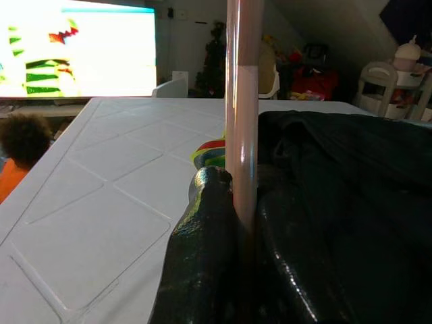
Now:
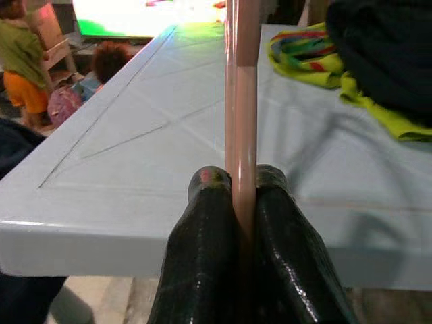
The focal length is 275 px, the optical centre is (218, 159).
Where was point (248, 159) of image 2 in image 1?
moved
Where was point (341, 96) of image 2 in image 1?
hidden
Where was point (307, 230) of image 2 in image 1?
on the gripper
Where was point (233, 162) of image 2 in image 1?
moved
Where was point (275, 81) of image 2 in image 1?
hidden
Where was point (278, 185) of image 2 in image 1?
on the gripper
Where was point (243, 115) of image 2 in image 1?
moved
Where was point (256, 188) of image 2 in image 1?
on the gripper
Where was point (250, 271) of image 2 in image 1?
on the gripper
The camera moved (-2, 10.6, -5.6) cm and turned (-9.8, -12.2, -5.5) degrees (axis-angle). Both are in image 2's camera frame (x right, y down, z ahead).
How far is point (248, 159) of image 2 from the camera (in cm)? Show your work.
In image 1: it moved, so can't triangulate
Depth by eye ≈ 7.5 cm
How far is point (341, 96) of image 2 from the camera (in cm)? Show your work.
In image 1: hidden, so can't triangulate
Depth by eye ≈ 31.4 cm
